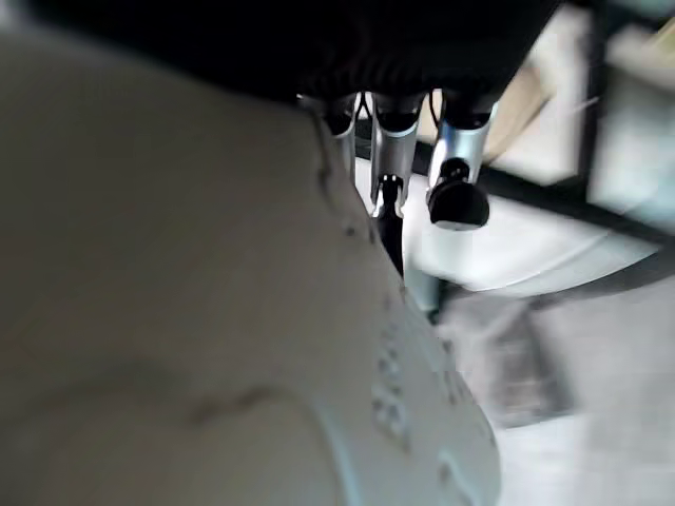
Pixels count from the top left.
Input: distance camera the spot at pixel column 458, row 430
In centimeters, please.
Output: 8.2 centimeters
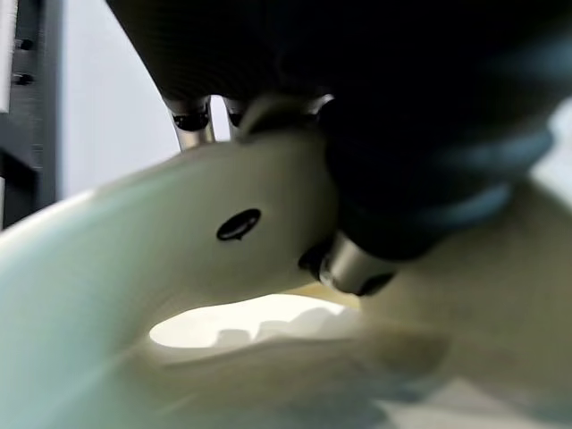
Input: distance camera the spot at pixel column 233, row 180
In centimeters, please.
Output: 8.5 centimeters
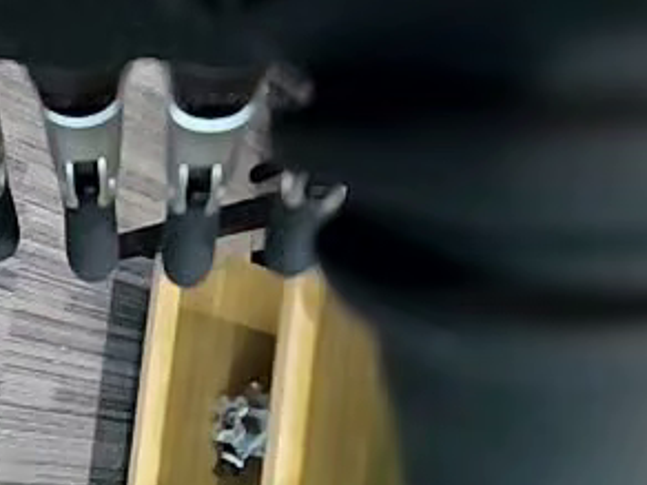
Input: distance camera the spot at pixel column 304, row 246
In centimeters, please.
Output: 14.3 centimeters
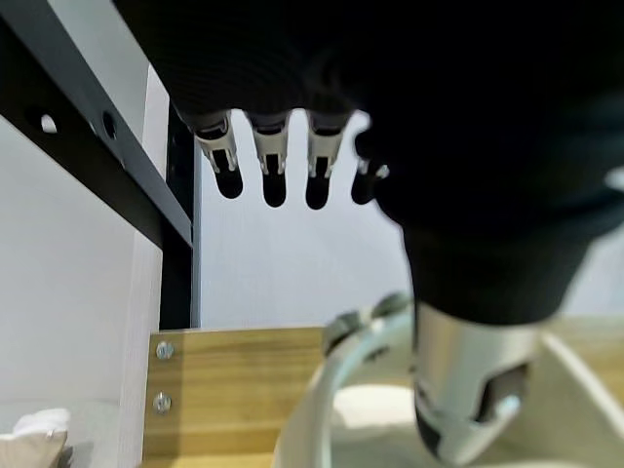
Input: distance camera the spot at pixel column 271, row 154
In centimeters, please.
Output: 16.8 centimeters
